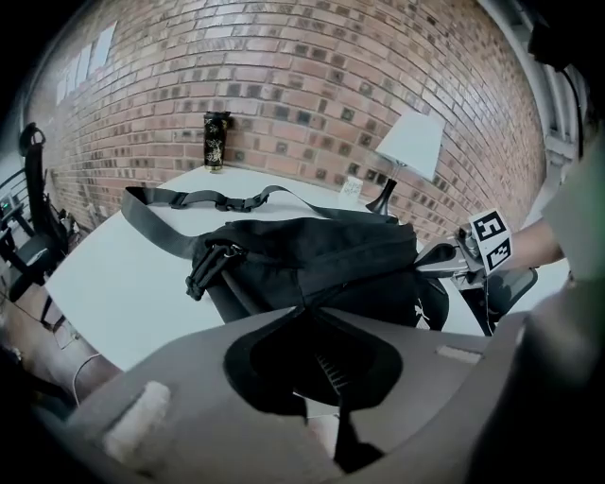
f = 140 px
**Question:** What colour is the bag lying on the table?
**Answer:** Black

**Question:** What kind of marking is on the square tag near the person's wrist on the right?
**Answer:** It has a blocky black-and-white pattern, like a printed marker.

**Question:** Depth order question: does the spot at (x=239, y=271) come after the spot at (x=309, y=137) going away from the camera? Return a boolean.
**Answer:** false

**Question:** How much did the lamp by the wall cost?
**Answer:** Can't tell from the photo

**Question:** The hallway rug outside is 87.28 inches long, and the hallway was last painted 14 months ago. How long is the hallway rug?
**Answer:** 87.28 inches

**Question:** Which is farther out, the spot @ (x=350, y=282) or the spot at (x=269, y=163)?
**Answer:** Looking at the spot @ (x=350, y=282) and the spot at (x=269, y=163), the one further back is the spot at (x=269, y=163).

